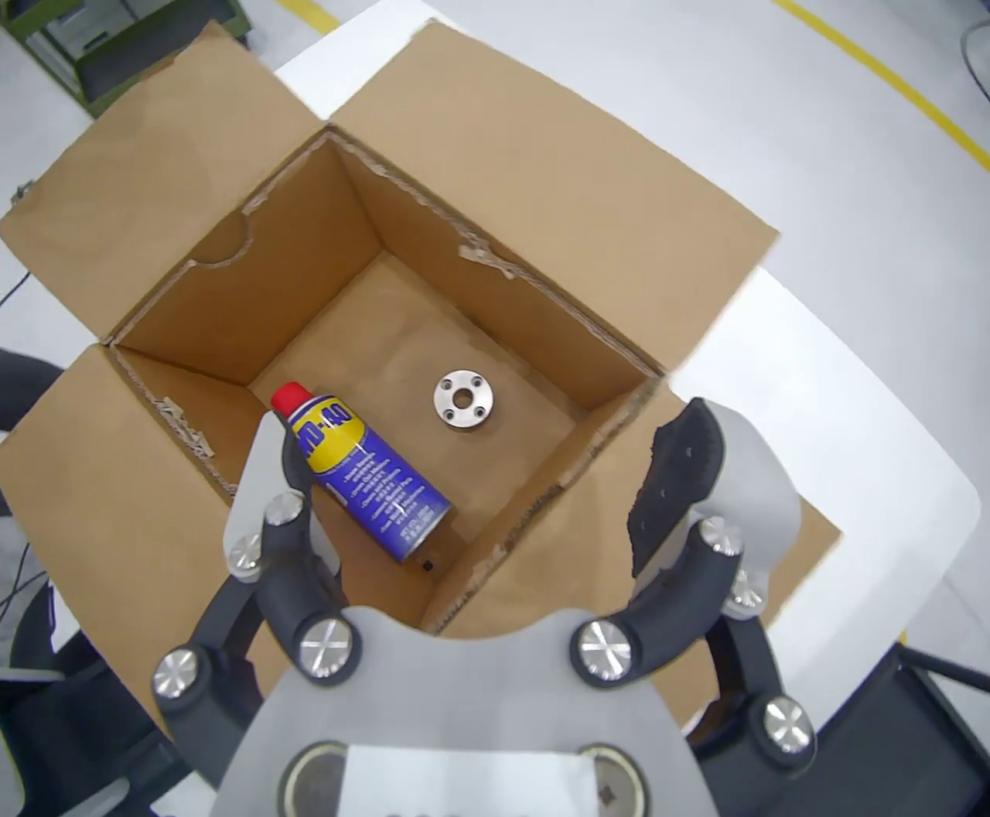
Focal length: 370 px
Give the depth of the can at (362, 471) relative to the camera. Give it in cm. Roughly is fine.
31

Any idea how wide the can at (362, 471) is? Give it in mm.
62

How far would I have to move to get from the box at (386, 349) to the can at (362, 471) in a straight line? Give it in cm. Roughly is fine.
14

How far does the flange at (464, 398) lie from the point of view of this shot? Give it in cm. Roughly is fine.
37

